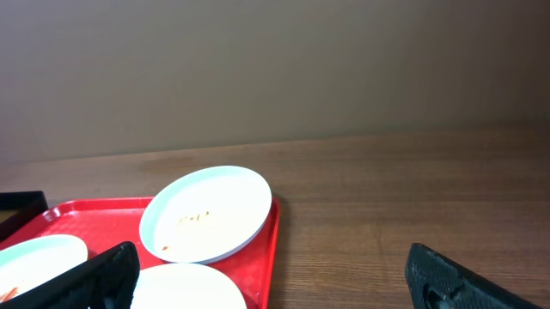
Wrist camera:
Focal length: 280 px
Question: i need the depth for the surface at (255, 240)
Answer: 35.5 cm

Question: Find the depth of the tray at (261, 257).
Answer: 33.0 cm

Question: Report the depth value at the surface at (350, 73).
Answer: 56.8 cm

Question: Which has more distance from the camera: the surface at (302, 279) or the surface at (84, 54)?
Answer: the surface at (84, 54)

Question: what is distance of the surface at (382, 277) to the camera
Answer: 28.7 cm

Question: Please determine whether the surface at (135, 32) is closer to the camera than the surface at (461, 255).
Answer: nope

